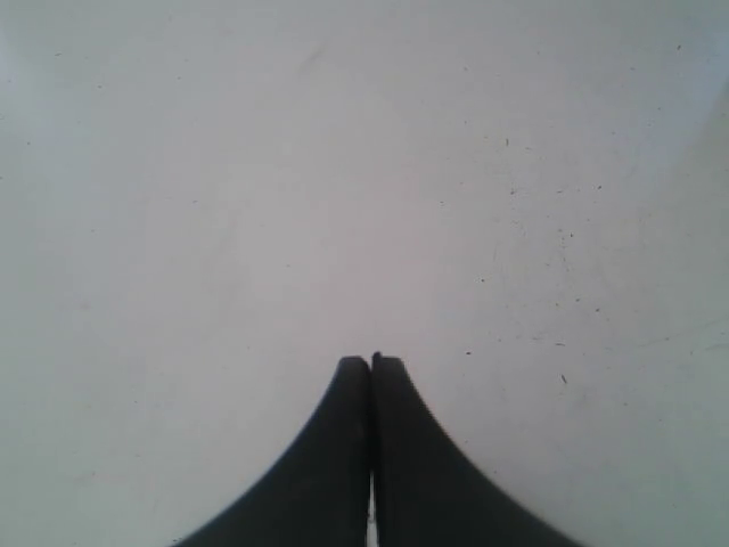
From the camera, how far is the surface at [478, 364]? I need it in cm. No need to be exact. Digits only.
25

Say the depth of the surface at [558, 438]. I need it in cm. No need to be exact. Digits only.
23

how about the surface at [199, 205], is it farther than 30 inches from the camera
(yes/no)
No

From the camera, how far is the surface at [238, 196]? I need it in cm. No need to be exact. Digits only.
31

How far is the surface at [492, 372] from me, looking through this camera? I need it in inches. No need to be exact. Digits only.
10

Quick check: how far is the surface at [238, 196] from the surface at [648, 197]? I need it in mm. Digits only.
222

